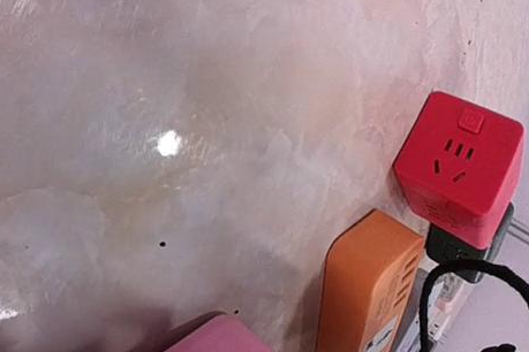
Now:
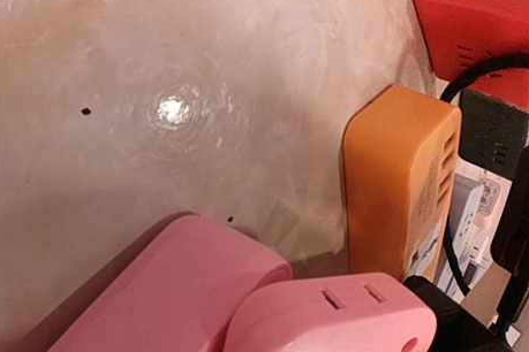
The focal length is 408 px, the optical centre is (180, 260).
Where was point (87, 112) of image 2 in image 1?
[163, 244]
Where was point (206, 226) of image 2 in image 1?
[224, 324]
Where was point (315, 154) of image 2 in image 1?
[304, 266]
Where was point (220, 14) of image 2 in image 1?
[259, 176]
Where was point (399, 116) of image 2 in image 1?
[374, 242]
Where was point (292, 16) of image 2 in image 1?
[307, 172]
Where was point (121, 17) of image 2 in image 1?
[196, 183]
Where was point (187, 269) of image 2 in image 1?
out of view
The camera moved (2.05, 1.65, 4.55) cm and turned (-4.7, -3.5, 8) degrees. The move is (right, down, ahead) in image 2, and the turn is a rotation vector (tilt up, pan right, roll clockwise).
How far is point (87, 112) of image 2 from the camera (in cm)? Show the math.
In image 1: (163, 244)
Lens distortion: too large to triangulate
Estimated depth ≈ 8.1 cm
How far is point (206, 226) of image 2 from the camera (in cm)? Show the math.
In image 1: (224, 324)
Lens distortion: small
Without the rotation = (224, 324) rotated by (4.7, 3.5, -8) degrees = (255, 282)
Shift in y = 282 - 226 = 56 px
Pixels from centre = 282 - 260 = 22 px
Depth = (focal length * move down - pixels from centre * move ahead) / shift = (408 * 1.65 - 22 * 4.55) / 56 = (673.2 - 100.1) / 56 = 573.1 / 56 = 10.2 cm
